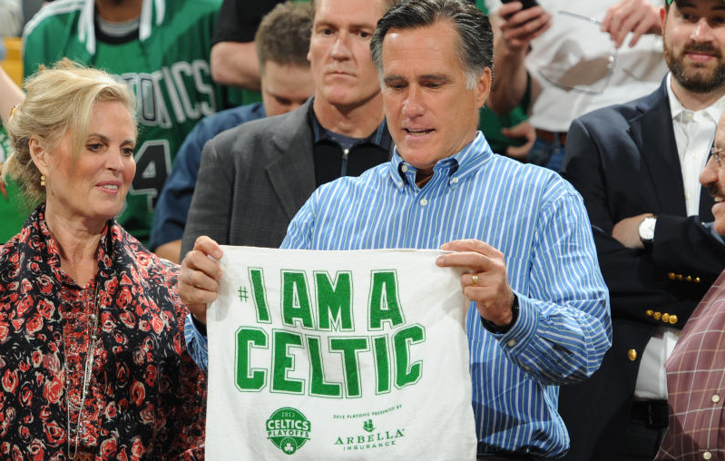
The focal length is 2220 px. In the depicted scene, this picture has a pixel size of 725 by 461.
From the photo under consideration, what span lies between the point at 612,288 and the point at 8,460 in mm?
2367

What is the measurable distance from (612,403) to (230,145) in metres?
1.57

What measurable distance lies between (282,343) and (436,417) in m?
0.47

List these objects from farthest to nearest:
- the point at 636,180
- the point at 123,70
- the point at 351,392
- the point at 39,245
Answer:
the point at 123,70 → the point at 636,180 → the point at 39,245 → the point at 351,392

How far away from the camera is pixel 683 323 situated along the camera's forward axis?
7.26 metres

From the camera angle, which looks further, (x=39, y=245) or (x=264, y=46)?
(x=264, y=46)

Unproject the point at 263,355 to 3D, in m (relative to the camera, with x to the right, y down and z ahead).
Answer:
(-0.24, 0.30, 5.39)

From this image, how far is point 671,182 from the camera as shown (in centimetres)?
757

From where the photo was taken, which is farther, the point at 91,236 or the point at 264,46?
the point at 264,46

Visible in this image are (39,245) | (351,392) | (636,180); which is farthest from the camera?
(636,180)

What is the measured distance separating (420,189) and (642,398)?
74.6 inches

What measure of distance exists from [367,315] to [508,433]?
0.44m

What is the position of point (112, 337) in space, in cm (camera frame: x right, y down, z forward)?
(-69, 29, 610)

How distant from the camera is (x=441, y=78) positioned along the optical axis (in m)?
5.74

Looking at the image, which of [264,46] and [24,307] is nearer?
[24,307]

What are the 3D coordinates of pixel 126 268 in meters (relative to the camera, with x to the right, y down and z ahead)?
(-0.68, 0.11, 6.35)

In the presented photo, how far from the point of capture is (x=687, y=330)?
6.40 m

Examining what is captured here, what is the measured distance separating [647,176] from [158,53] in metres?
3.28

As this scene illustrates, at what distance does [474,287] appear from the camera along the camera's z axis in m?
4.93

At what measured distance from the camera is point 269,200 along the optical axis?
7.34 meters

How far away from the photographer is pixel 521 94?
954 centimetres

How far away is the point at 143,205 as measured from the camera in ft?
32.2

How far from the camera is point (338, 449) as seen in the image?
17.1 ft
